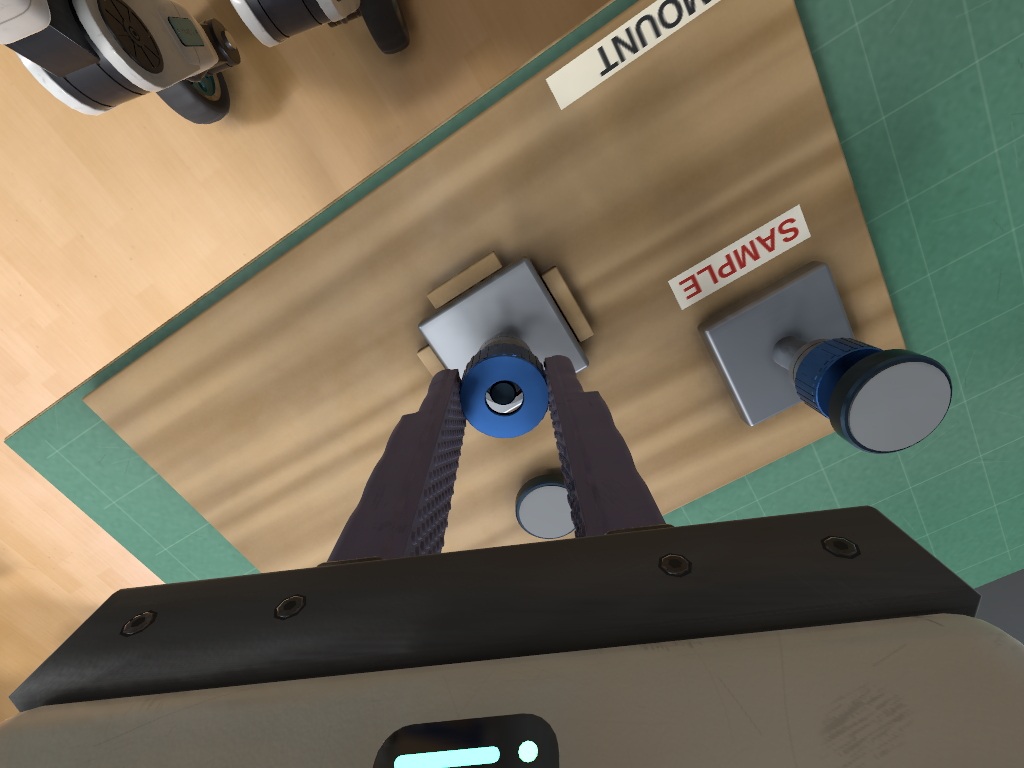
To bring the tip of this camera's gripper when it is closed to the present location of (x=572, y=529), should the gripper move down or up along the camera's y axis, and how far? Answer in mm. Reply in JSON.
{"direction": "down", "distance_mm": 96}

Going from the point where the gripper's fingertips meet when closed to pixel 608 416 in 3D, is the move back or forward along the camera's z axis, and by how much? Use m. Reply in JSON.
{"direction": "back", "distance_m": 0.068}

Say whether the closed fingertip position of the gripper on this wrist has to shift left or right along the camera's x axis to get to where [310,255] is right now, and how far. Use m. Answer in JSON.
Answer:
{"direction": "left", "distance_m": 0.112}

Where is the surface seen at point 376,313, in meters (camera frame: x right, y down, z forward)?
(-0.081, -0.042, 0.277)

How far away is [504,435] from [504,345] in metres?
0.039

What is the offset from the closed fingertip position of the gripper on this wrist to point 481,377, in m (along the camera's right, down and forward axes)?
(-0.009, -0.004, -0.016)

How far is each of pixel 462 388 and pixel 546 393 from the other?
35 millimetres

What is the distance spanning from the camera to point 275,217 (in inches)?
41.88

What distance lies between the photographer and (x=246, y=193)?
104.5 cm

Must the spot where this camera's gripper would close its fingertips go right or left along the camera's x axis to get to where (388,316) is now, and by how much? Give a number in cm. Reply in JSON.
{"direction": "left", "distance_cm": 7.1}

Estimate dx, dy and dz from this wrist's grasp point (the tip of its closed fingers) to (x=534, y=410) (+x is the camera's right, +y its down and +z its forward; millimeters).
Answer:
(13, 10, -11)

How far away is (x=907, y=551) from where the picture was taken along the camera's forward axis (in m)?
0.066

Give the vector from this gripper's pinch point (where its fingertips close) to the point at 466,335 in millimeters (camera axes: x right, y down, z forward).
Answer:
(-23, -30, 60)

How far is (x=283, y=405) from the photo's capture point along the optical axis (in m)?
0.297

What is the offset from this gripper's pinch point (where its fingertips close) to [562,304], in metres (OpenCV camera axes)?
(0.032, -0.048, 0.060)

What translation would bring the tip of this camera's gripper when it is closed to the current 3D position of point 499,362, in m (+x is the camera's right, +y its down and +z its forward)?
(-0.002, -0.010, -0.019)

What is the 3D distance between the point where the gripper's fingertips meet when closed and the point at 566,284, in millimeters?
88

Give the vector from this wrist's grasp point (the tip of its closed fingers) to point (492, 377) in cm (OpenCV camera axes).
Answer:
(-0.5, -0.4, -1.6)

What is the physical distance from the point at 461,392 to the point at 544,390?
0.035 m

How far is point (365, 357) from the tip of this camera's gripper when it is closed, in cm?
11.9
